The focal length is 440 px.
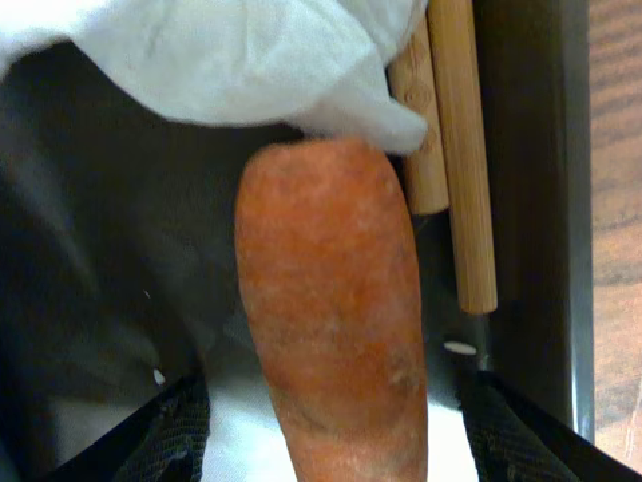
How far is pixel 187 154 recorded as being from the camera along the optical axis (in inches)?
3.23

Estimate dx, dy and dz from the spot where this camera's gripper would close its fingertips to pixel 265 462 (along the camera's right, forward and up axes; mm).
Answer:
(-15, 4, -17)

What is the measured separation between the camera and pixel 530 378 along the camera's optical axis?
0.090m

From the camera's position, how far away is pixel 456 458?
0.326ft

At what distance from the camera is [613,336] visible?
93mm

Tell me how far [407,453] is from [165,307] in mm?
54

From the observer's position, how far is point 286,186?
5.8 centimetres

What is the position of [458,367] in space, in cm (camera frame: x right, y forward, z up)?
(3.0, 9.3, -2.7)

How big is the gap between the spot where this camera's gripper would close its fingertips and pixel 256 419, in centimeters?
1.8

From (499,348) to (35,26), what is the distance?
99 millimetres

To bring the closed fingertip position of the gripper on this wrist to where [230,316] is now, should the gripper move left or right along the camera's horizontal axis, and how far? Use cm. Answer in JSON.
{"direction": "left", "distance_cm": 2.1}

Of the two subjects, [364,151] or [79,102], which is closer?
[364,151]

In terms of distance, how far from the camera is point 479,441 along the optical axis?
0.279 feet

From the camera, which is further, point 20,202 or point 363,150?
point 20,202

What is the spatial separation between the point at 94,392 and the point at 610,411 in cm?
11.7

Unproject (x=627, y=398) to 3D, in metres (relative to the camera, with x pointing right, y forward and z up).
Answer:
(0.071, 0.097, -0.036)

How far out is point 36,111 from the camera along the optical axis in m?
0.081

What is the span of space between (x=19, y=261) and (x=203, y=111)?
5.3 centimetres

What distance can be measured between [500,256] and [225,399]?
65 mm

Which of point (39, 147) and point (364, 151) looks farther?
point (39, 147)

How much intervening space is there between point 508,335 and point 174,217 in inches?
2.81

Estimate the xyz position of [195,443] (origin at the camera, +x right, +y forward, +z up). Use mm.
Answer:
(-26, 89, -42)

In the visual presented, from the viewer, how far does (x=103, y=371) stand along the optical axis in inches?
3.69

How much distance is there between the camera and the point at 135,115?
0.264 ft
